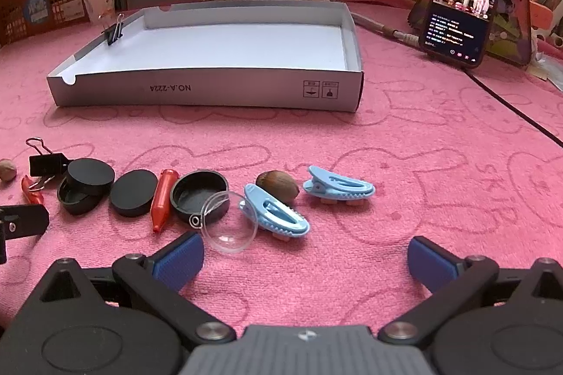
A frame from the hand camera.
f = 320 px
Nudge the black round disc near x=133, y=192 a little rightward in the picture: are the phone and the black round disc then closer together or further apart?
closer together
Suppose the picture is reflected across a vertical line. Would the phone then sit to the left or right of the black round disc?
left
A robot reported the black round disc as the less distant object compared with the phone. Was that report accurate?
yes
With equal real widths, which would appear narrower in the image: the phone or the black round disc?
the phone
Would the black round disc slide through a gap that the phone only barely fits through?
yes
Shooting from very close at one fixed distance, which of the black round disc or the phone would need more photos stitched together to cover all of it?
the phone
